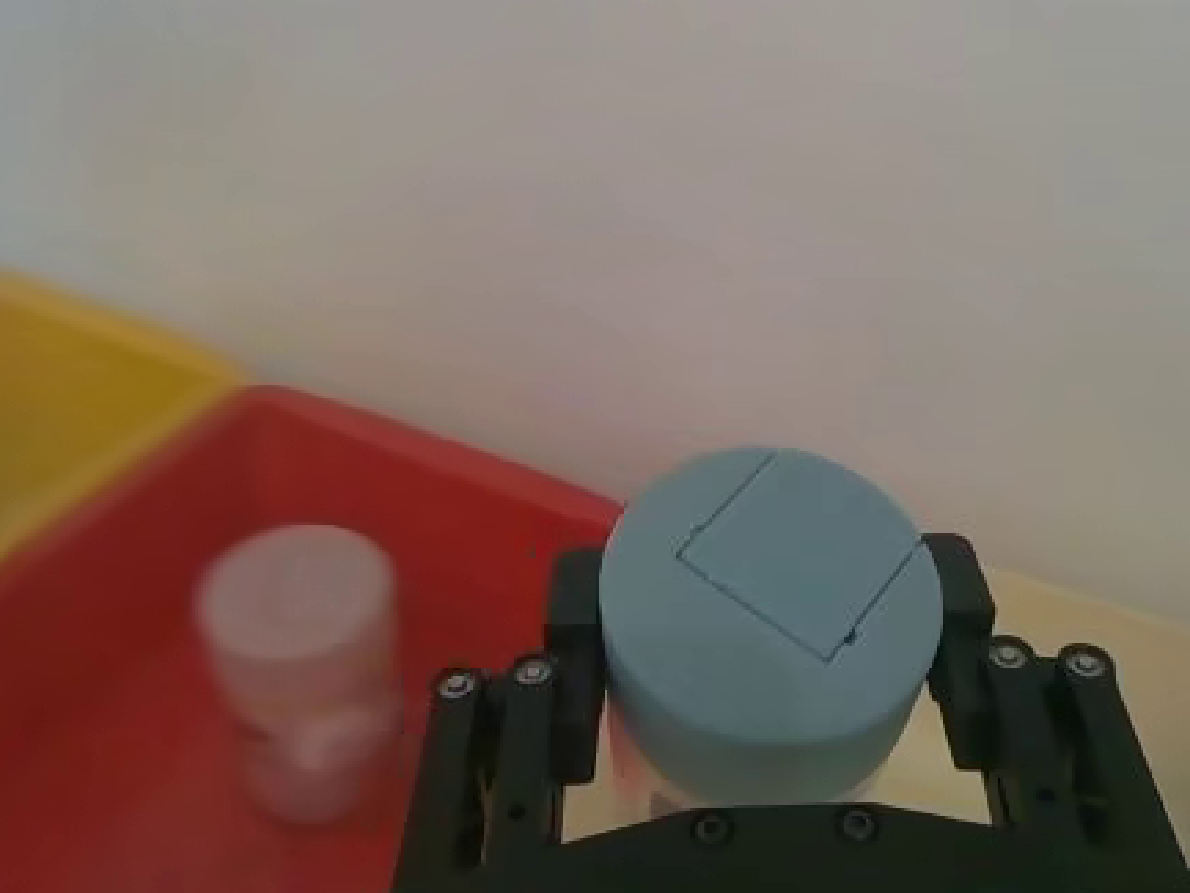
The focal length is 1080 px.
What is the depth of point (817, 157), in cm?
36.3
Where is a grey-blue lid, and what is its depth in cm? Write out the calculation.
Position in the image: (754, 616)
Opposite edges: (603, 626), (941, 626)
Apparent size = 941 − 603 = 338 px
Actual size ≈ 4.7 cm
Distance = focal length × actual size ÷ apparent size = 1080 × 4.7 ÷ 338 = 15.0 cm
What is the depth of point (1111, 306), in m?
0.34
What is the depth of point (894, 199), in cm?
35.9
